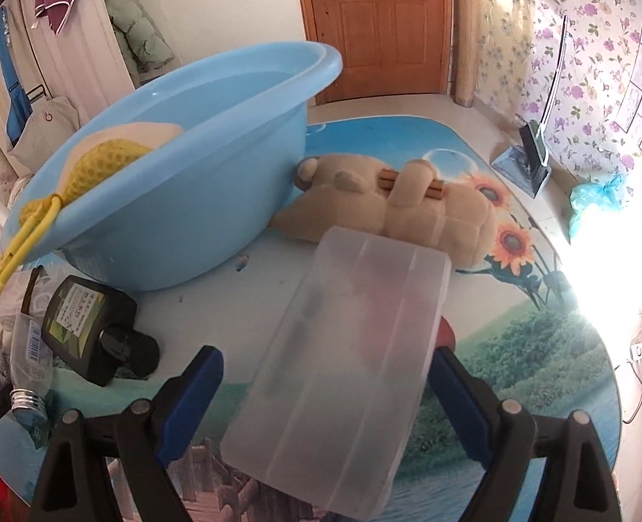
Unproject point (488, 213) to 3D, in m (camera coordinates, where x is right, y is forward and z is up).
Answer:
(0.077, 0.112, 0.023)

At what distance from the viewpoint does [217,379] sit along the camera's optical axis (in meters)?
0.099

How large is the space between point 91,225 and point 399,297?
113mm

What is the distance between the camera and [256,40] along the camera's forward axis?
1115 millimetres

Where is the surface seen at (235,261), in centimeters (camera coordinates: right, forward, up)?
(-5.3, 16.6, 0.0)

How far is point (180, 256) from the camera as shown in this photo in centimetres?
12.8

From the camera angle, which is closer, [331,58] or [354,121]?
[331,58]

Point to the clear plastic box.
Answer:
(343,355)

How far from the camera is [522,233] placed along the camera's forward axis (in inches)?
6.02

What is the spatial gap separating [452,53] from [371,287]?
1929 millimetres

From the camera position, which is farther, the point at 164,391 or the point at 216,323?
the point at 216,323

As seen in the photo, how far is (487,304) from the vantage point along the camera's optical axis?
128 millimetres

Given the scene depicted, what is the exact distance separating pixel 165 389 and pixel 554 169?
1502 millimetres

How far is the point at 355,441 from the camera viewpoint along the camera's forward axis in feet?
0.260

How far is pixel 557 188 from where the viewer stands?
92.3 cm

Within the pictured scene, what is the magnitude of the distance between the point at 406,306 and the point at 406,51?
1786 millimetres

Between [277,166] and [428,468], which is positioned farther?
[277,166]

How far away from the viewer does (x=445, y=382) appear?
8.7 centimetres
